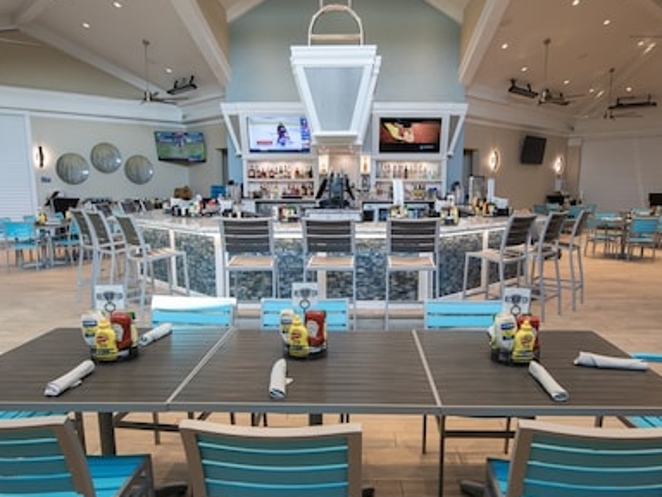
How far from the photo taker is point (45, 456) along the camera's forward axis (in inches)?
55.1

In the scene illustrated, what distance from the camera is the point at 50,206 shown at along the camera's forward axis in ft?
36.1

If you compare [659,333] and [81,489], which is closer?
[81,489]

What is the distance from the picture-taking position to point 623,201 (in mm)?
15417

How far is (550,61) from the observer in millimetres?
11355

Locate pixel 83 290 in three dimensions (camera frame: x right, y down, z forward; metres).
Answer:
(-3.21, 0.56, 6.88)

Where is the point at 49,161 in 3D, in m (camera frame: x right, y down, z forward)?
(-6.57, -2.02, 12.48)

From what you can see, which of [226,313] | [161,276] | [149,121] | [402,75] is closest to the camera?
[226,313]

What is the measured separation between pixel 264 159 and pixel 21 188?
5573 mm

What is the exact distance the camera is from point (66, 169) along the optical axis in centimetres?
1265

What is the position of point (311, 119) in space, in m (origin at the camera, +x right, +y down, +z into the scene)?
(-0.25, -1.73, 7.06)

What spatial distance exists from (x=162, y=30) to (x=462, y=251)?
7.98 meters

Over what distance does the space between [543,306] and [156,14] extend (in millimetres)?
8596

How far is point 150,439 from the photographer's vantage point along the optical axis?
2972mm

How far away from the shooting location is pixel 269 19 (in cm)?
1144

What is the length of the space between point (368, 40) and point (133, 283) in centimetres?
740

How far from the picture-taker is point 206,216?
671cm

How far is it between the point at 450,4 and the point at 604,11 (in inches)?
116

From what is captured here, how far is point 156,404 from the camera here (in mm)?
1659

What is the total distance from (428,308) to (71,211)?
5.83 metres

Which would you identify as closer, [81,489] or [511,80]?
[81,489]

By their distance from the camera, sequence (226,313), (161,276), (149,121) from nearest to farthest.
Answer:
(226,313), (161,276), (149,121)

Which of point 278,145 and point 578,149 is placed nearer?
point 278,145
